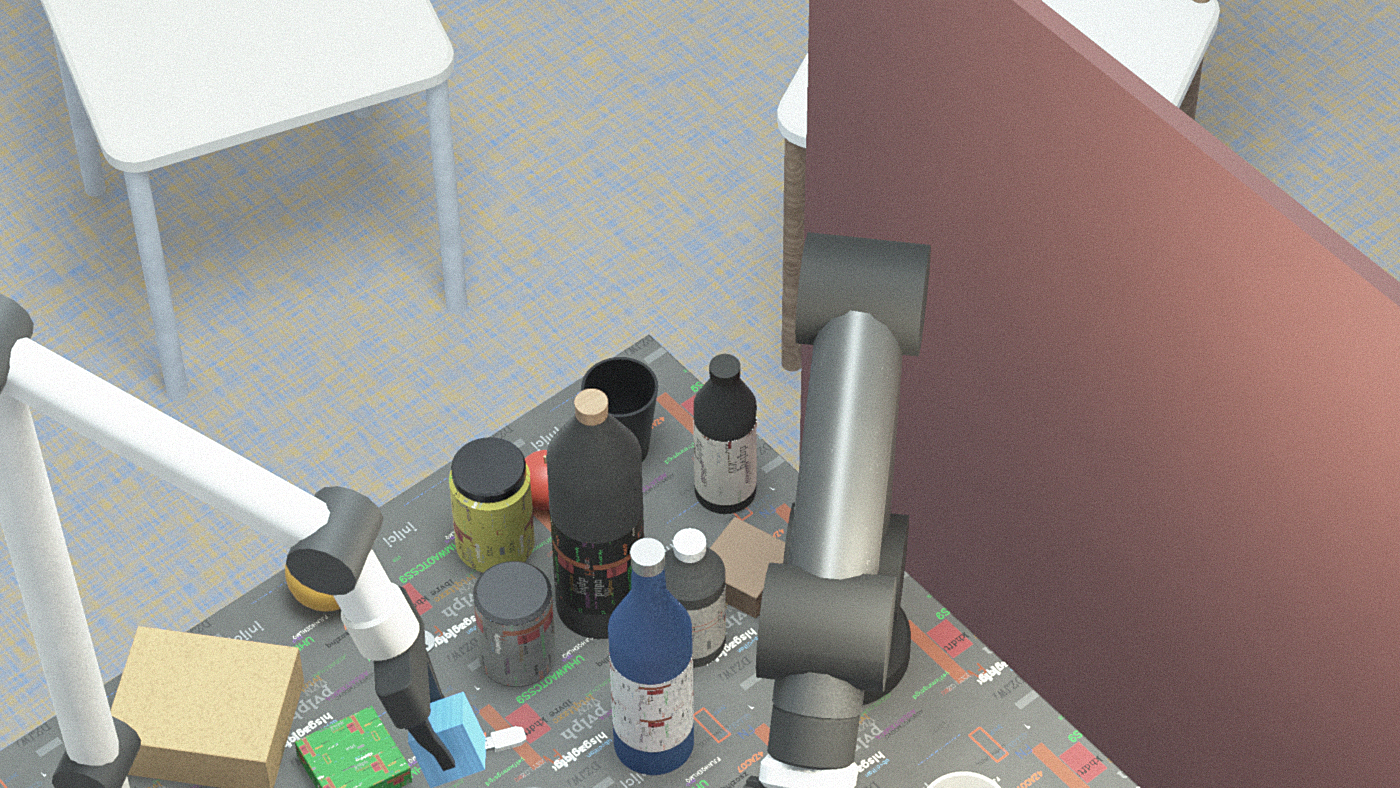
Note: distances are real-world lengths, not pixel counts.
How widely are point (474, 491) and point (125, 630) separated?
110.6cm

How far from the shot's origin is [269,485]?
2.81 metres

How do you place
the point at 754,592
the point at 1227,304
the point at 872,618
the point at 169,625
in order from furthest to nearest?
1. the point at 169,625
2. the point at 754,592
3. the point at 1227,304
4. the point at 872,618

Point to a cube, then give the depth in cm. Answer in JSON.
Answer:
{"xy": [456, 739], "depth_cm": 296.3}

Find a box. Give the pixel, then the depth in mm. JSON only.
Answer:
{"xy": [209, 707], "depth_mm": 3390}

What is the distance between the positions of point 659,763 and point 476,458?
34.5 centimetres

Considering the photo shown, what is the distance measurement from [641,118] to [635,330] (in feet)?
1.24

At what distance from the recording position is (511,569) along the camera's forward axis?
342.1 cm

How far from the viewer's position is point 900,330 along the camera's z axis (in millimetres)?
3152

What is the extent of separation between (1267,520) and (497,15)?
197.9 centimetres

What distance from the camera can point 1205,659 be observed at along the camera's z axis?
11.933 feet

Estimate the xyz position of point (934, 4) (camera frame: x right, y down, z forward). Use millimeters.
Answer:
(219, -364, 3394)

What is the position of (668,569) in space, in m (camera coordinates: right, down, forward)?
(-0.029, 0.164, 3.398)

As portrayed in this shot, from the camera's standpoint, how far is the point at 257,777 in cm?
337.5

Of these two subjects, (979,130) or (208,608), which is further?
(208,608)

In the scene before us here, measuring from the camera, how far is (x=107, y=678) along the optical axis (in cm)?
438.6

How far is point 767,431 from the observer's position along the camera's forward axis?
4.62 meters

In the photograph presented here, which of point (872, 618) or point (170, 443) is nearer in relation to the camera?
point (170, 443)

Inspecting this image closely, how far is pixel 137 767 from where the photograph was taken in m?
3.40
